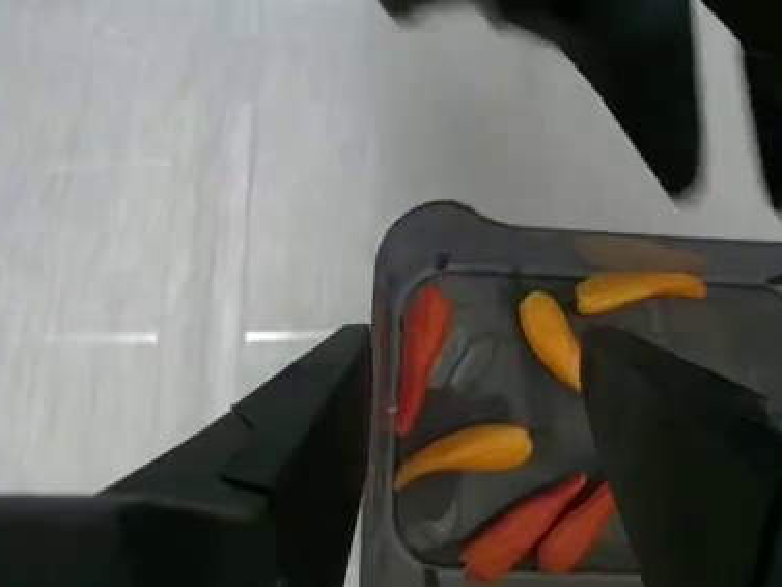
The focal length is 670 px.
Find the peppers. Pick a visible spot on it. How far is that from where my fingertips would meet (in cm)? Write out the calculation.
Where the fingertips would meet: at (476, 366), depth ≈ 11.0 cm
Peppers: at (517, 449), depth ≈ 26.1 cm
Forward = object depth − fingertip depth = 26.1 − 11.0 = 15.1 cm
Right of the fingertips ≈ 3.0 cm
Down from the fingertips ≈ 5.9 cm
Straight-line distance = √(forward² + right² + down²) = √(15.1² + 3.0² + 5.9²) = 16.5 cm
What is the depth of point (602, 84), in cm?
18.3
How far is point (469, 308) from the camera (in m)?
0.280
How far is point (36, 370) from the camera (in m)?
0.268
